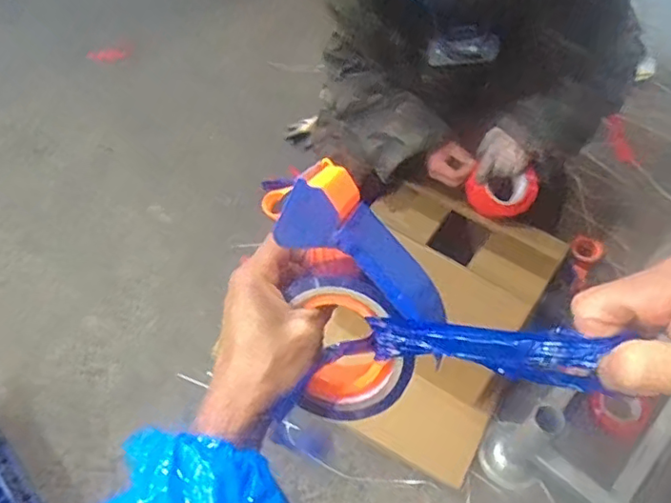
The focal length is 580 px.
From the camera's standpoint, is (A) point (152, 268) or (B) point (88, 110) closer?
(A) point (152, 268)

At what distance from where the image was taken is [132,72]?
1707 millimetres

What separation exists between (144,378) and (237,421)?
1.088 m

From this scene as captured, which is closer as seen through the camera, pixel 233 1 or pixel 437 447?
pixel 437 447

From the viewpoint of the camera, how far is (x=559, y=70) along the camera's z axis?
980 mm

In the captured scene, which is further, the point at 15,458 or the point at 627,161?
the point at 627,161

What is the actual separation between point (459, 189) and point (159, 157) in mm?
914

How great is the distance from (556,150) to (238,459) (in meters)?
0.863

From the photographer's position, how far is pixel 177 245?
148.1 cm

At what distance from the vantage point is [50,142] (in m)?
1.649

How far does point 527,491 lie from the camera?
3.903 ft

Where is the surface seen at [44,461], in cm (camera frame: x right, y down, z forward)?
(-59.3, 42.8, 119.1)

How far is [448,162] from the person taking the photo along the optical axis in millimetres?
1021

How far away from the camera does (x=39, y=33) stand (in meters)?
1.800

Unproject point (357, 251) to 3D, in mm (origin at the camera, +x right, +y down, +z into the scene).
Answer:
(13, 0, 342)

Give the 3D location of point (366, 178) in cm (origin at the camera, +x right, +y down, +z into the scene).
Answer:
(5.6, -13.2, 105.7)

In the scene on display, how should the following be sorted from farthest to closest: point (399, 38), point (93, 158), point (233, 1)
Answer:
1. point (233, 1)
2. point (93, 158)
3. point (399, 38)

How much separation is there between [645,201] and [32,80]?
1.760 metres

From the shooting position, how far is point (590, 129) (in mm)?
1061

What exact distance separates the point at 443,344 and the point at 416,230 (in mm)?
772

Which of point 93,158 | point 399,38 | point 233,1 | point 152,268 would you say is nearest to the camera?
point 399,38

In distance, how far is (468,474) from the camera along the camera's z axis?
3.951ft

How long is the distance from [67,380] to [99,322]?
14.9cm
